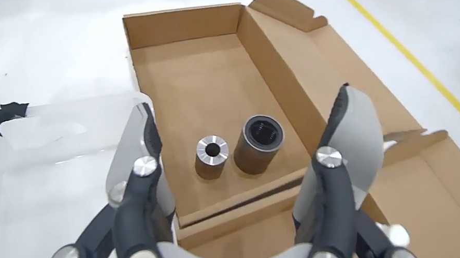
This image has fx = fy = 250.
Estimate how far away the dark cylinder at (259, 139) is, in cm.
33.8
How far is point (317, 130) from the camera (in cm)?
34.5
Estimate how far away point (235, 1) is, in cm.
58.1
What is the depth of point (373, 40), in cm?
172.4
